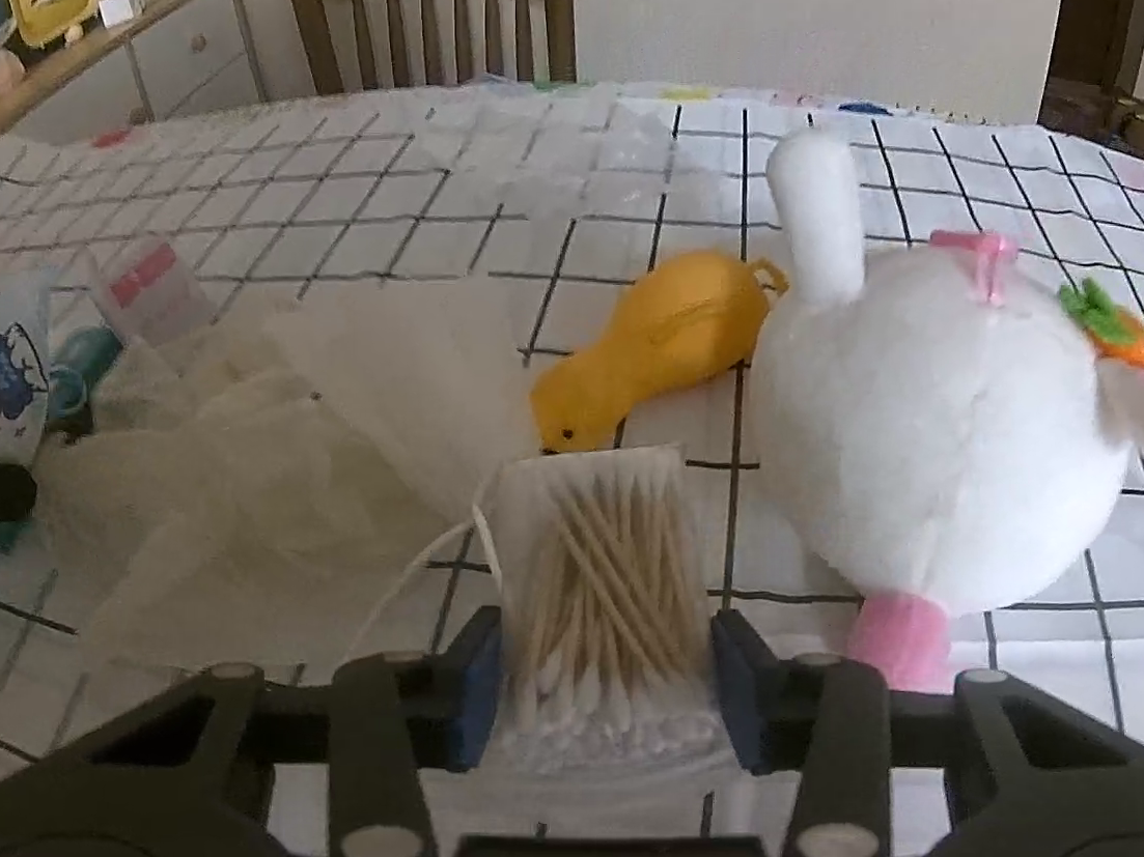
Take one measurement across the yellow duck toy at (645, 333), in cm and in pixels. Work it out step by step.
Real size ~ 4.0 cm
Edges: (622, 294), (681, 392)
Size in the image = sqrt((681 - 622)**2 + (392 - 294)**2) = 114 px
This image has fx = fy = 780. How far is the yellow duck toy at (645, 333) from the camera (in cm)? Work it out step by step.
Depth = focal length * real size / size in the image = 780 * 4.0 / 114 = 27.4 cm
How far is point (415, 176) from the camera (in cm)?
38.6
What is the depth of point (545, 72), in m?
0.98
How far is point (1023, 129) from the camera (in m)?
0.40
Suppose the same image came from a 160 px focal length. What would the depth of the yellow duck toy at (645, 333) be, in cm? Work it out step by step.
Depth = focal length * real size / size in the image = 160 * 4.0 / 114 = 5.6 cm
